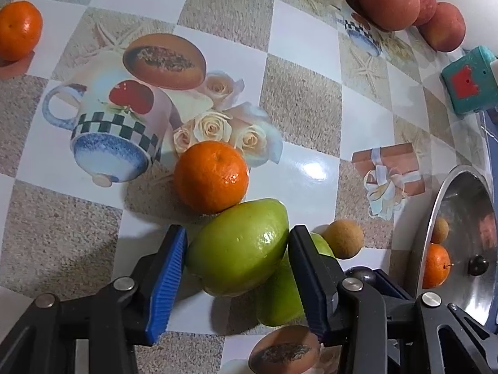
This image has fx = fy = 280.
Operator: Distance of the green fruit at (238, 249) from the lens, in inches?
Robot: 4.4 inches
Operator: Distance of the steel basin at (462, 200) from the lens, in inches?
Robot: 9.3 inches
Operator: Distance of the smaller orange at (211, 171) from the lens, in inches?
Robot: 4.9 inches
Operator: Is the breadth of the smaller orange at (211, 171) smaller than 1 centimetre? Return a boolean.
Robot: false
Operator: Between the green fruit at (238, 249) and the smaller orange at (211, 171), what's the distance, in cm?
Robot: 3.6 centimetres
